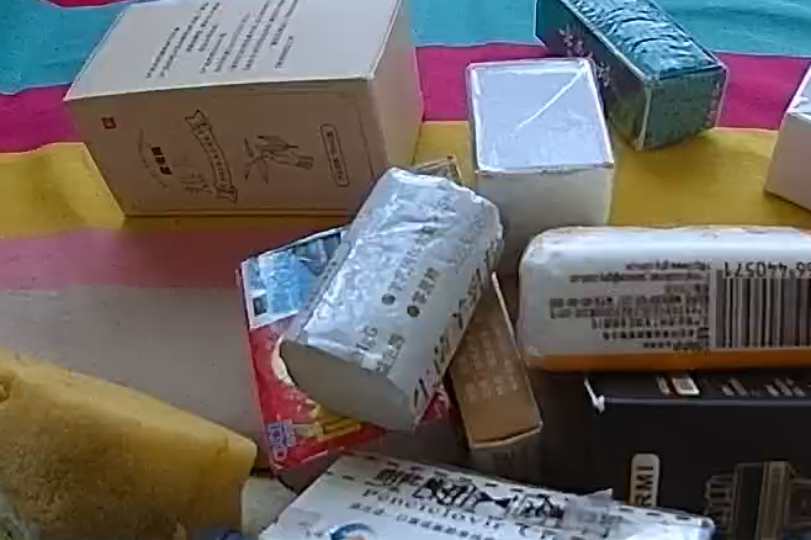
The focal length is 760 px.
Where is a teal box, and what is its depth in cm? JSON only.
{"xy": [630, 53], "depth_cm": 21.1}
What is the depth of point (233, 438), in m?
0.130
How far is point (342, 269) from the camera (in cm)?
13.5
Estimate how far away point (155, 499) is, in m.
0.119
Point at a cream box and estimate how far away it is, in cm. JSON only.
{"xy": [248, 102], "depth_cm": 18.1}
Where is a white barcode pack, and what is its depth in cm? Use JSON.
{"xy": [704, 300], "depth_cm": 14.2}
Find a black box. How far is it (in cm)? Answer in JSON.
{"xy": [790, 460], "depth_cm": 13.2}
